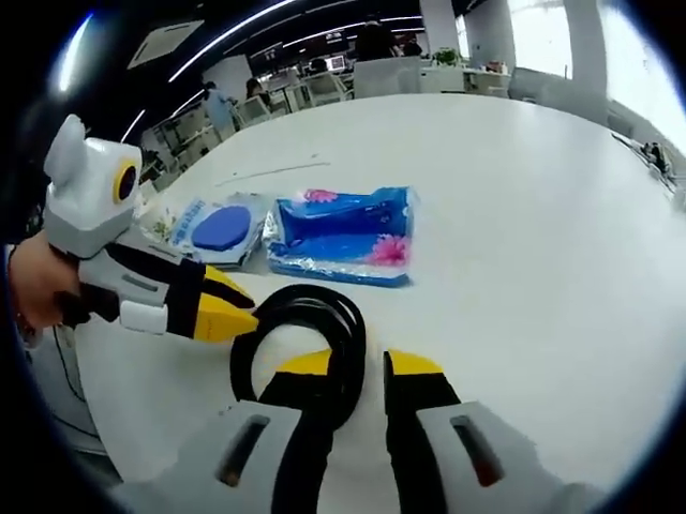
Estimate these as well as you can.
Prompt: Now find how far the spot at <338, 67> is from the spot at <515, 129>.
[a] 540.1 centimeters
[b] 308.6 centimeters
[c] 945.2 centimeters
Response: [b]

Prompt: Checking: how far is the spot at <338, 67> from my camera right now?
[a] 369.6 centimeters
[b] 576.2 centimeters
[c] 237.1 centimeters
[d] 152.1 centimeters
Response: [c]

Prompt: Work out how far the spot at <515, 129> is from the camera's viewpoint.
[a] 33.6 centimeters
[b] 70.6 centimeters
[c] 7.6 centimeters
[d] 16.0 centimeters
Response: [a]

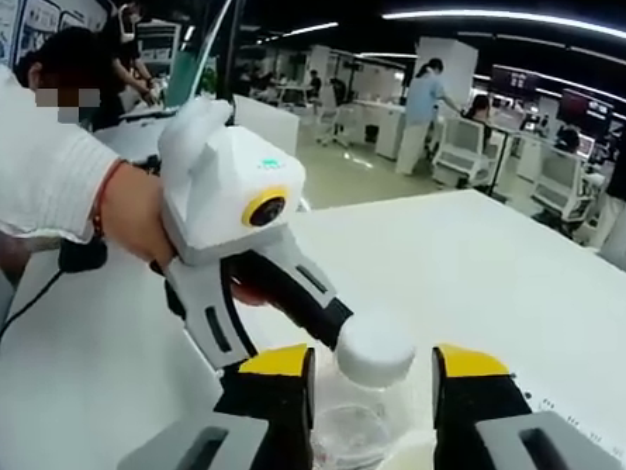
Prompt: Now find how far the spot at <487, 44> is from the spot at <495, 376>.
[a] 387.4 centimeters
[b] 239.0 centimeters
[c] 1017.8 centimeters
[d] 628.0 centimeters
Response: [d]

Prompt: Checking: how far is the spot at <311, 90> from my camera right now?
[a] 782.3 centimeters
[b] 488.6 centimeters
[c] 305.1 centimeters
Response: [b]

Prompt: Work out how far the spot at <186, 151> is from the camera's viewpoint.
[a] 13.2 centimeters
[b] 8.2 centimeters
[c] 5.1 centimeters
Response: [a]

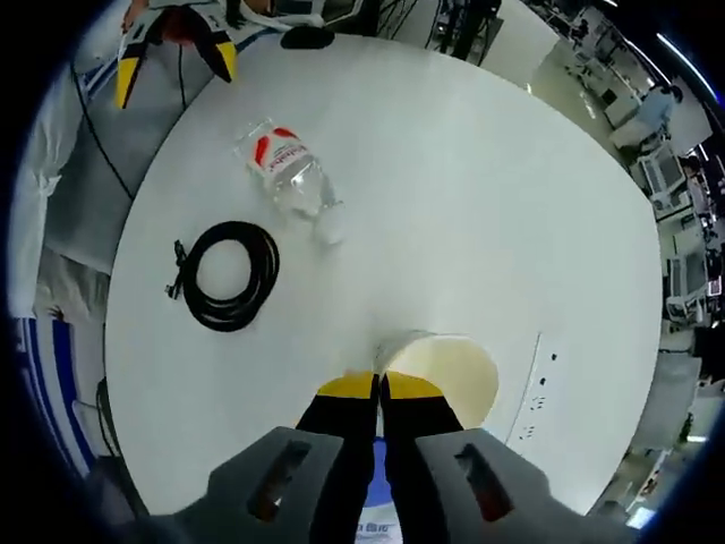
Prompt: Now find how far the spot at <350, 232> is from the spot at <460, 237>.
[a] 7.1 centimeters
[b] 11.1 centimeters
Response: [b]

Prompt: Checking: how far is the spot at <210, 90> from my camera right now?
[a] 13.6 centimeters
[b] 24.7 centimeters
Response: [b]

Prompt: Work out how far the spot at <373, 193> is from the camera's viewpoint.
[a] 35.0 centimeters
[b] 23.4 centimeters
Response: [b]

